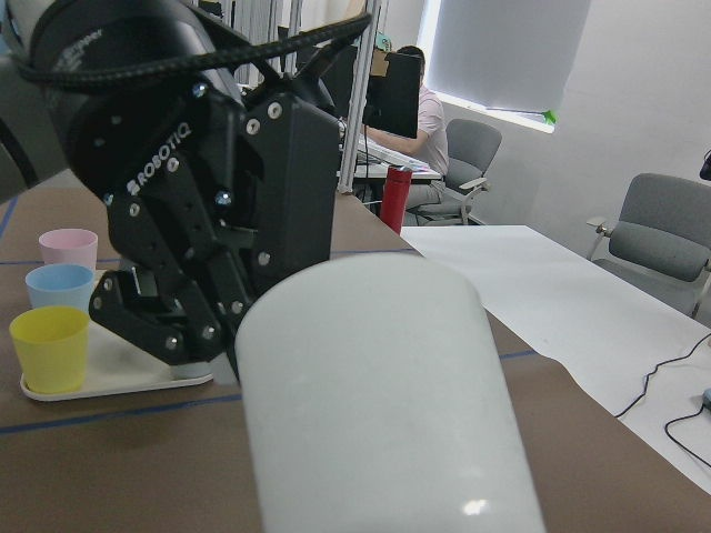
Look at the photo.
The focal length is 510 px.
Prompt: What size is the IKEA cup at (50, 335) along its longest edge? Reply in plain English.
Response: Looks like 0.098 m.

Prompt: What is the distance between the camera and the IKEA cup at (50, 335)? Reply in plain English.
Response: It's 0.594 m away.

